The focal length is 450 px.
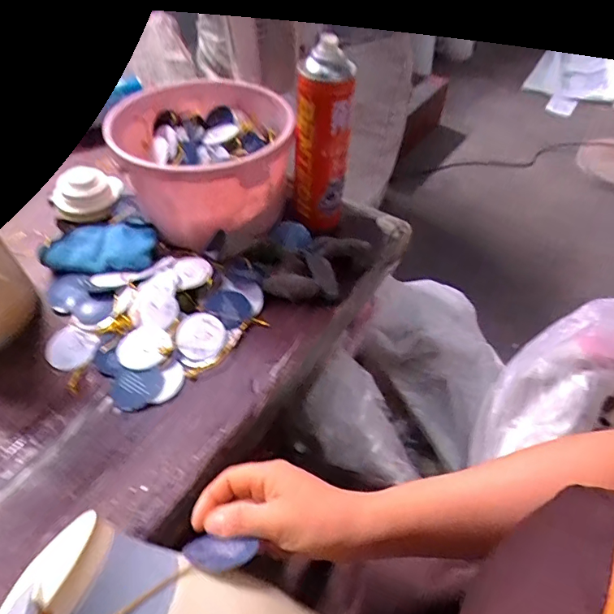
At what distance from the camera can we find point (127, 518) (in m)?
0.377

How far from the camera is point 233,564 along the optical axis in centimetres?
30.3

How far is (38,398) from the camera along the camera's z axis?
1.473ft

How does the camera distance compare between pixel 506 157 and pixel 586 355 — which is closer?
pixel 586 355

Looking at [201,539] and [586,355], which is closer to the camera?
[201,539]

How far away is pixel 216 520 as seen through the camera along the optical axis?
1.102 ft

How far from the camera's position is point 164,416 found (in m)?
0.441

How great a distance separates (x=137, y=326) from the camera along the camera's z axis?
19.37 inches

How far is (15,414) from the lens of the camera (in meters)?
0.437

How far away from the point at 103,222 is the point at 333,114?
1.062 ft

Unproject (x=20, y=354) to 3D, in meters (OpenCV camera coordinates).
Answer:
(-0.303, 0.050, 0.481)

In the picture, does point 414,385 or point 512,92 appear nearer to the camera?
point 414,385

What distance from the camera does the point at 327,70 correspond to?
486 mm

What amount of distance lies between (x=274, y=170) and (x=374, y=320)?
270mm

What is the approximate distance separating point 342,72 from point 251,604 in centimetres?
49.0

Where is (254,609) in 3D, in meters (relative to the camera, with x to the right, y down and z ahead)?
(-0.035, 0.200, 0.300)

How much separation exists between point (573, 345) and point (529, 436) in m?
0.131

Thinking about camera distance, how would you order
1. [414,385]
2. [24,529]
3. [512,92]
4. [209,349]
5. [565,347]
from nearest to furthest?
1. [24,529]
2. [209,349]
3. [565,347]
4. [414,385]
5. [512,92]

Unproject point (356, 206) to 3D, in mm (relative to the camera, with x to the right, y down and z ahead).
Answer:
(71, -143, 649)

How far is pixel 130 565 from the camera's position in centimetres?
29.0

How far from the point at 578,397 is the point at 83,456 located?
575 mm

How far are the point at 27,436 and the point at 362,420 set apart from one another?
34.2cm

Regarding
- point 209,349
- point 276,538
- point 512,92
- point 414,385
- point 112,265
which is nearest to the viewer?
point 276,538
